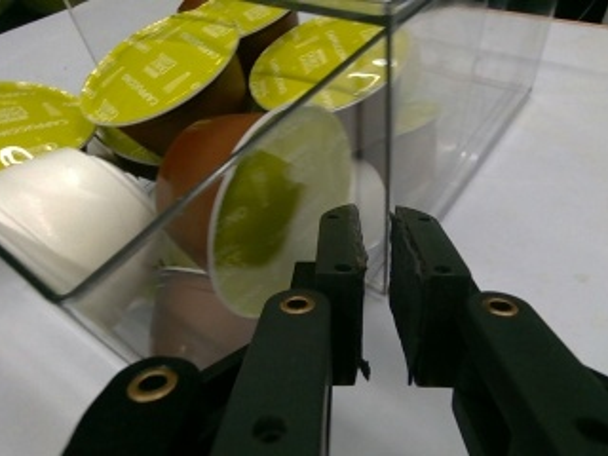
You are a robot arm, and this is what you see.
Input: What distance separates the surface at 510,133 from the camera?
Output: 9.1 inches.
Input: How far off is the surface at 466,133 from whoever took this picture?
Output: 7.2 inches.
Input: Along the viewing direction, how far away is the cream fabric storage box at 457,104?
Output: Not visible.
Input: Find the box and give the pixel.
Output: 470,86
